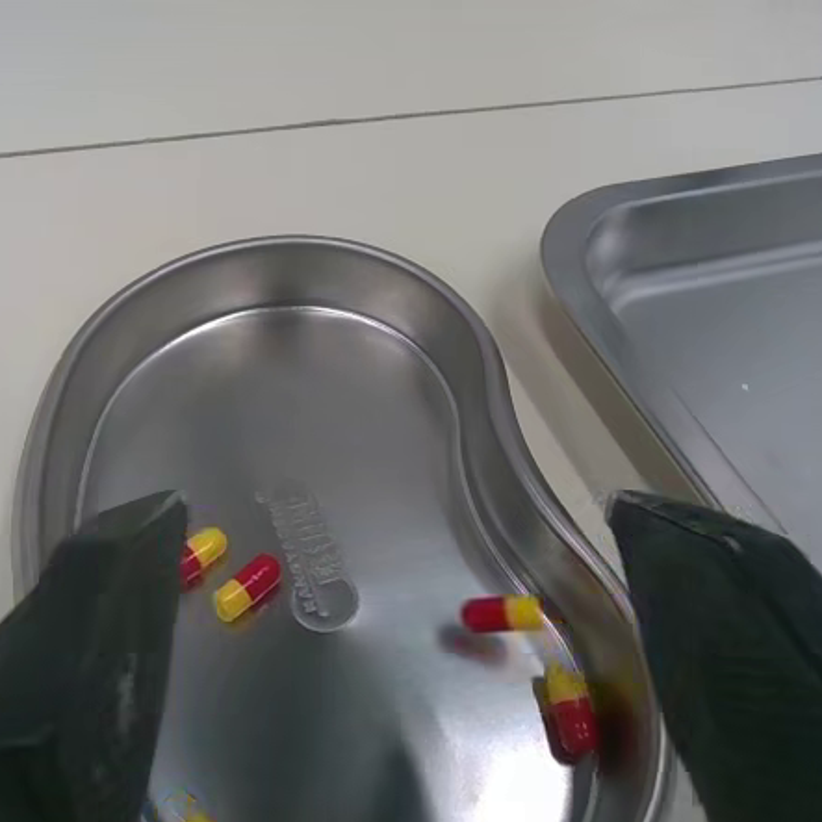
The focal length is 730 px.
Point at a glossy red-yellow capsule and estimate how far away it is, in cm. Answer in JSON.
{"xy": [568, 700], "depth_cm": 14.4}
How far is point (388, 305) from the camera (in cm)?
20.4
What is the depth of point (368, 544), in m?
0.17
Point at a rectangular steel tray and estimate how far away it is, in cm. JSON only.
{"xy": [750, 301], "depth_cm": 23.7}
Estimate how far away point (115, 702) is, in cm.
6.8
